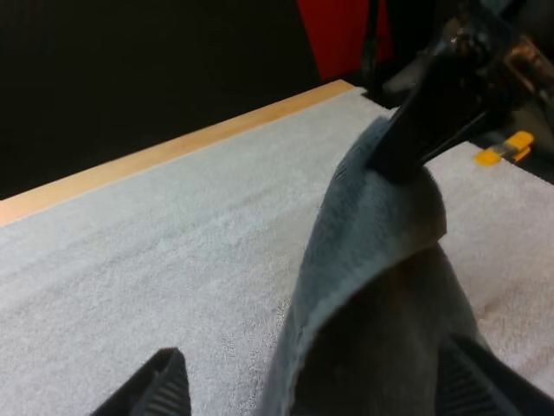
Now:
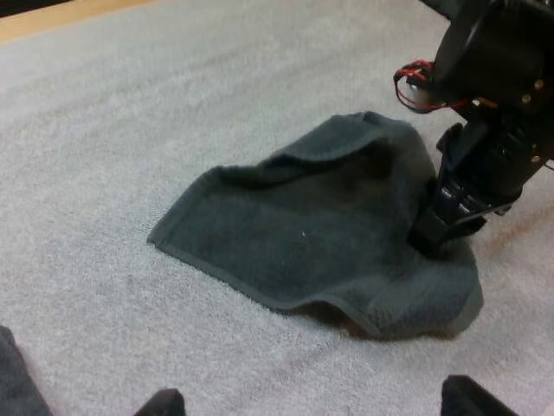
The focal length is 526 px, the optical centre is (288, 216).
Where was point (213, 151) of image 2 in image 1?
[254, 285]
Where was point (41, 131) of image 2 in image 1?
[98, 281]
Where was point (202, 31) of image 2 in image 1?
[237, 174]
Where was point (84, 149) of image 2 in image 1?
[136, 295]
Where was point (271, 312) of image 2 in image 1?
out of view
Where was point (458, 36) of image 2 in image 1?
moved
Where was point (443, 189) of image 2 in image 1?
moved
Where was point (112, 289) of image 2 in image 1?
out of view
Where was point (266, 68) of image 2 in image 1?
[297, 202]
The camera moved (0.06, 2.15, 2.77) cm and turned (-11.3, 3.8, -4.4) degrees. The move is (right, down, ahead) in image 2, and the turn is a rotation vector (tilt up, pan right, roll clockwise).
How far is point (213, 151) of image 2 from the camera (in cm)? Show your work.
In image 1: (254, 285)
Lens distortion: small
Without the rotation = (254, 285) rotated by (11.3, -3.8, 4.4) degrees = (218, 177)
Shift in y = 177 - 151 = 26 px
Pixels from centre = 177 - 216 = -39 px
Depth = (focal length * move down - pixels from centre * move ahead) / shift = (526 * 2.15 - (-39) * 2.77) / 26 = (1130.9 - (-108.03)) / 26 = 1238.93 / 26 = 47.7 cm
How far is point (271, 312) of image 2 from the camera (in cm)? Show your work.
In image 1: out of view, so can't triangulate
Depth ≈ 39.1 cm
